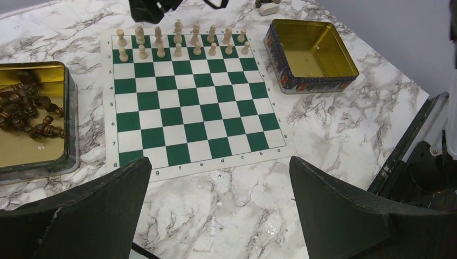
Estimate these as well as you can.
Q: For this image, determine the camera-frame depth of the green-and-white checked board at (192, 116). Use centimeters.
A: 43.5 cm
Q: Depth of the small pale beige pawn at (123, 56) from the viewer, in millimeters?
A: 451 mm
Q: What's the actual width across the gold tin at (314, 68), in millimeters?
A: 187 mm
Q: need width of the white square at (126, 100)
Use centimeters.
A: 3.6 cm
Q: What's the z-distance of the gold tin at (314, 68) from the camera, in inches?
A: 22.2 in
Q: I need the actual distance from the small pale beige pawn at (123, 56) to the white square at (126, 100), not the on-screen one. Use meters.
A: 0.096 m
